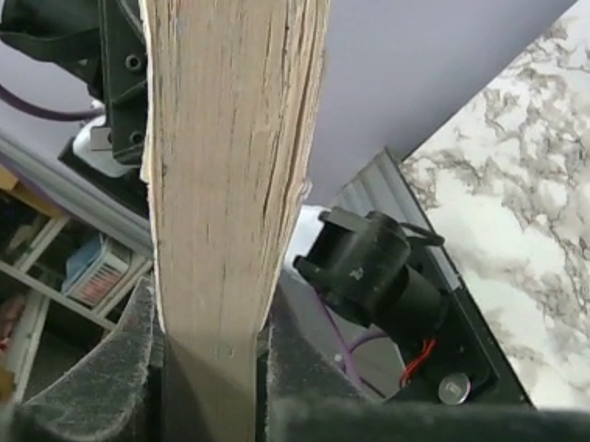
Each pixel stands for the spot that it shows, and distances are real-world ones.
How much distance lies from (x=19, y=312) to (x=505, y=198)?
2.584 meters

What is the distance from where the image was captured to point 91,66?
320 mm

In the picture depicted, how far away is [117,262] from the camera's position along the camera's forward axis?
244.6cm

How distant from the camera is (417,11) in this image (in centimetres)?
71.8

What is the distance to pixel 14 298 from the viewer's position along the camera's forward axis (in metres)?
2.694

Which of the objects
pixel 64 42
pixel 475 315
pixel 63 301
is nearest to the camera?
pixel 64 42

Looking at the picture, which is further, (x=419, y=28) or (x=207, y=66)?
(x=419, y=28)

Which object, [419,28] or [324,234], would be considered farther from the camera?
[419,28]

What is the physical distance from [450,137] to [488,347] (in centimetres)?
29.2

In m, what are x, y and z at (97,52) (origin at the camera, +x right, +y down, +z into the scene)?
(-0.104, -0.089, 0.314)

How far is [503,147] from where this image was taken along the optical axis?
0.652m

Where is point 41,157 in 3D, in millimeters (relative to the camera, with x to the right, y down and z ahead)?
(-318, -79, 742)

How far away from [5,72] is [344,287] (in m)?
0.477

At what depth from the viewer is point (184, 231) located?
99 mm

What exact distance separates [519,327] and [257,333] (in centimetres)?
45.6

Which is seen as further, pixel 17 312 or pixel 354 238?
pixel 17 312

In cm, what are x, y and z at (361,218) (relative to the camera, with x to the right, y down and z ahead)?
(5.5, -0.2, 51.9)

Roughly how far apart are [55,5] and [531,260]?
43.1 cm

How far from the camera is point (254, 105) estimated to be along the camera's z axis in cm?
9.2

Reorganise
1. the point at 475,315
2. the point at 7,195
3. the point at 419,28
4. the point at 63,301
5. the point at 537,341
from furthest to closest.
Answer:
the point at 63,301 → the point at 7,195 → the point at 419,28 → the point at 475,315 → the point at 537,341

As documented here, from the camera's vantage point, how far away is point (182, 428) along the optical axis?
105 mm

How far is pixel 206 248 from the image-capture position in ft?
0.330

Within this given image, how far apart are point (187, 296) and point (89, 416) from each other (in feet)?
0.114
